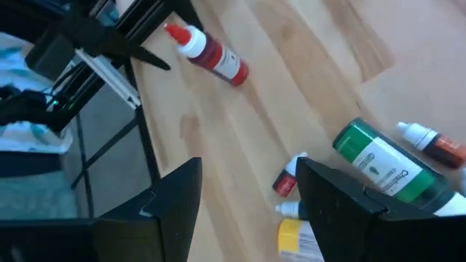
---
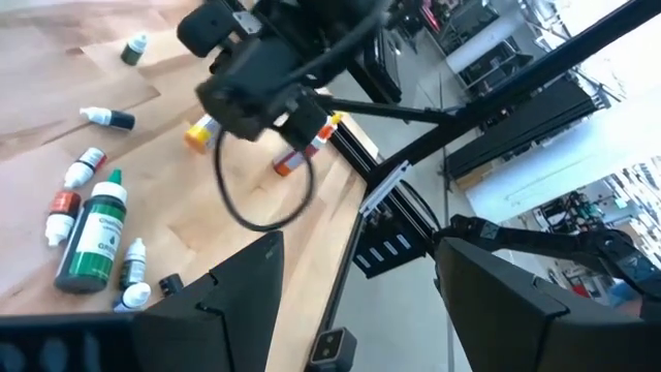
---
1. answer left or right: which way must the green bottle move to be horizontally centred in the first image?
Left.
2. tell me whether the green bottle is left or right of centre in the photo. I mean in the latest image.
Left.
